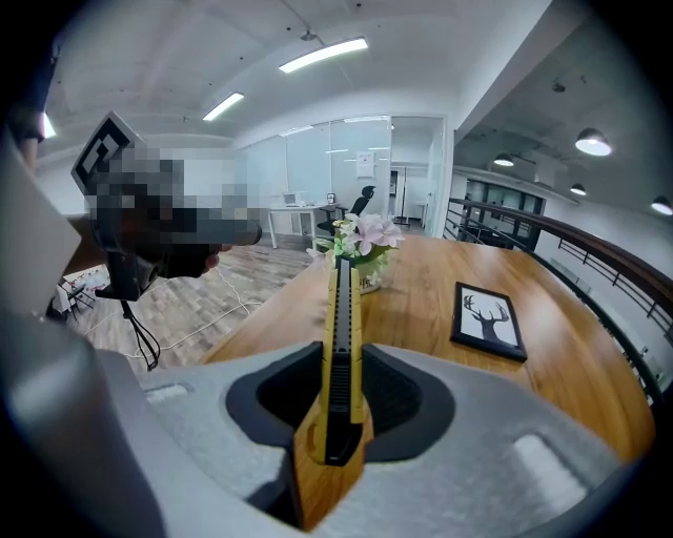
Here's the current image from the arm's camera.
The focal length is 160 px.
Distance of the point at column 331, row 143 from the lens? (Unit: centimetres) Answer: 264.9 cm.
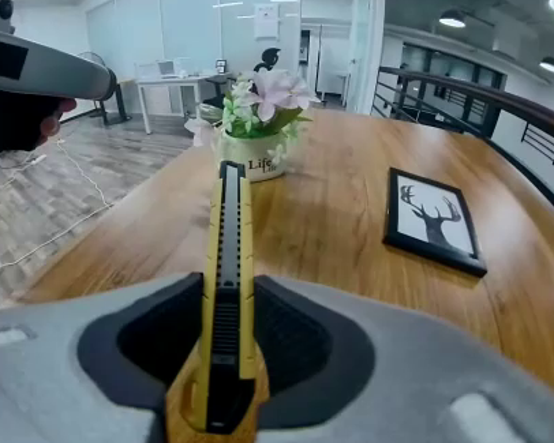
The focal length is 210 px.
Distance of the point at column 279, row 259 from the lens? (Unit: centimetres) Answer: 24.1 cm.
